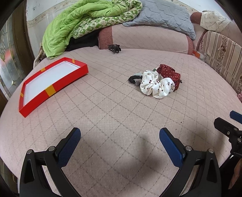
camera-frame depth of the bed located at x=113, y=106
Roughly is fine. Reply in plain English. Close to 209 millimetres.
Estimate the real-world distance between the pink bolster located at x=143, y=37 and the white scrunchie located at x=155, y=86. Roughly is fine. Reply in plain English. roughly 514 millimetres
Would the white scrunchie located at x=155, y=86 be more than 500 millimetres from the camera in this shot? No.
